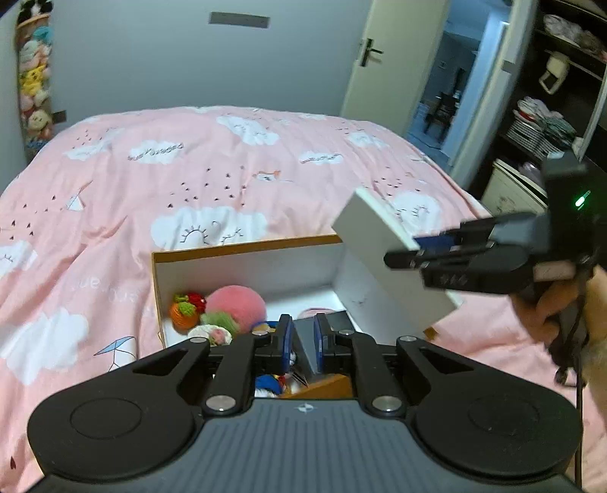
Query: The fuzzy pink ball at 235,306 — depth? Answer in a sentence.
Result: The range from the camera to the fuzzy pink ball at 235,306 is 34.4 centimetres.
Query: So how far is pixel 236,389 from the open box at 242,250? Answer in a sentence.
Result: The Euclidean distance from pixel 236,389 to the open box at 242,250 measures 31.1 centimetres.
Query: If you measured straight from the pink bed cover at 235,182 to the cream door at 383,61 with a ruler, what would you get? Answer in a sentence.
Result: The estimated distance from the cream door at 383,61 to the pink bed cover at 235,182 is 206.4 centimetres.
